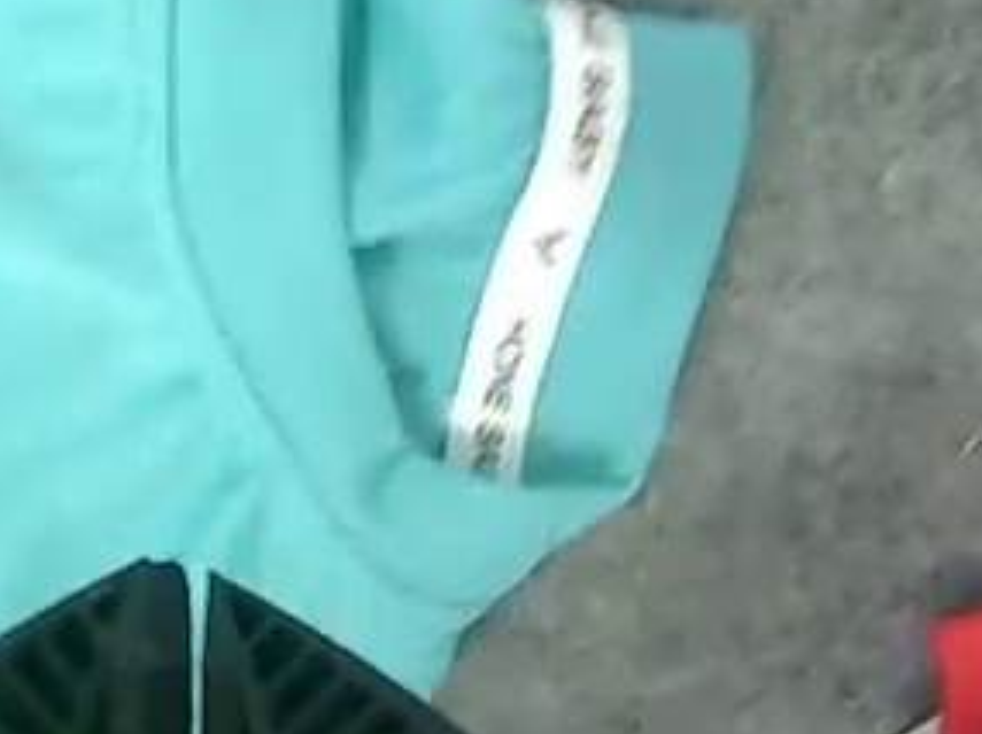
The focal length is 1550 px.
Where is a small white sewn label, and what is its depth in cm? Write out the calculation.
Position in the image: (590, 46)
Edges: (489, 473), (600, 7)
Apparent size = √((600 − 489)² + (473 − 7)²) = 479 px
Physical size ≈ 5.9 cm
Depth = focal length × physical size ÷ apparent size = 1550 × 5.9 ÷ 479 = 19.1 cm
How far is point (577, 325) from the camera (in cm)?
19.5
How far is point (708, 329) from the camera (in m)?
0.213
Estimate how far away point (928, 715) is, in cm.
23.5
